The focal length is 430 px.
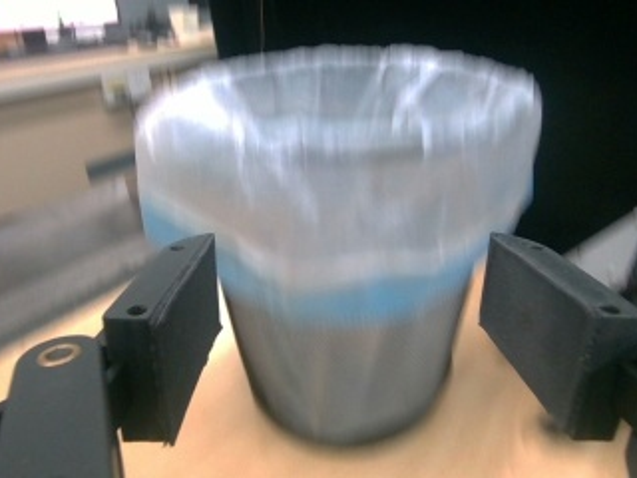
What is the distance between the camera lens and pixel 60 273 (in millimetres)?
1581

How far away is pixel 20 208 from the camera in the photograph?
1.335m

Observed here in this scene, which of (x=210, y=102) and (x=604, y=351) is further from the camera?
(x=210, y=102)

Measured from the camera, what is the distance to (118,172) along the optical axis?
1.533 meters

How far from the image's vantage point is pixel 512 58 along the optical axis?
0.893 meters

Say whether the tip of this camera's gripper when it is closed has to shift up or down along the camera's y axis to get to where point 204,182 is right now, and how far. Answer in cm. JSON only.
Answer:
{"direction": "up", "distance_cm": 3.7}

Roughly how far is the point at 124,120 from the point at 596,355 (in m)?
1.643

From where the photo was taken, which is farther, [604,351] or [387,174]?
[387,174]

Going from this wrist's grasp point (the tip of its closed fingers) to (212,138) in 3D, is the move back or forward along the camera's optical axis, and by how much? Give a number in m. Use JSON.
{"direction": "forward", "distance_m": 0.097}

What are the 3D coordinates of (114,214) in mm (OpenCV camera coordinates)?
(-950, -116, 1981)

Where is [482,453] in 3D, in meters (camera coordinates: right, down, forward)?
(0.134, 0.175, 0.355)

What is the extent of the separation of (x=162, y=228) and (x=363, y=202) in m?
0.133

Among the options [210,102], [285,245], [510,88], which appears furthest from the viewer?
[210,102]

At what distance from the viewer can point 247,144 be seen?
202mm

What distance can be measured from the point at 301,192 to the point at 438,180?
68 mm

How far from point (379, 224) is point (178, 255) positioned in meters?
0.144

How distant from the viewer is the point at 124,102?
1.456m

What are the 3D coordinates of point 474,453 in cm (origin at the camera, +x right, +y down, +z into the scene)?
(12.8, 17.5, 35.5)

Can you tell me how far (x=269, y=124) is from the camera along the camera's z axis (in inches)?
15.17

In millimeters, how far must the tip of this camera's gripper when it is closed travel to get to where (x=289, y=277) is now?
119

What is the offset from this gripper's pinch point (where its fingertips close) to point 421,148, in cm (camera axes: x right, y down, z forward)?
(4.1, -4.9, 8.7)

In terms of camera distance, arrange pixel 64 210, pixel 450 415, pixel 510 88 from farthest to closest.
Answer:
1. pixel 64 210
2. pixel 450 415
3. pixel 510 88

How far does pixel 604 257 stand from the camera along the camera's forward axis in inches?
13.79

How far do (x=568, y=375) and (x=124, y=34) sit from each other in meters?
1.995

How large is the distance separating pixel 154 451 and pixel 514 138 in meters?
0.361

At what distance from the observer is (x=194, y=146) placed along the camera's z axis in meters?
0.218

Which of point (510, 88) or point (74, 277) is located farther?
point (74, 277)
